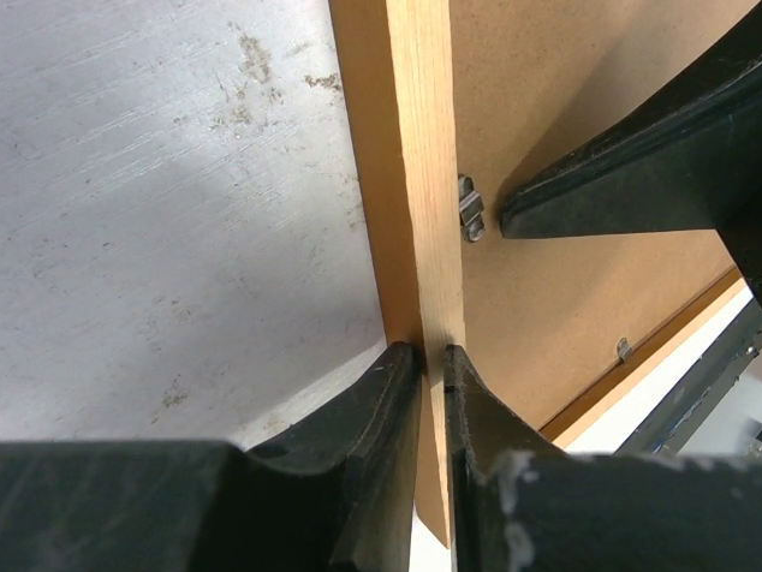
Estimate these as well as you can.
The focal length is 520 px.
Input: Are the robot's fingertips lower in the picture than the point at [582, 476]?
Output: no
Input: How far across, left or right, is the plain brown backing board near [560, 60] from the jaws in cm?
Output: right 3.7
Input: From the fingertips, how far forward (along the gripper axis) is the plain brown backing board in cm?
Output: 6.5
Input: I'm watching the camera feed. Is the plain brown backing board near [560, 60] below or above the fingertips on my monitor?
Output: above
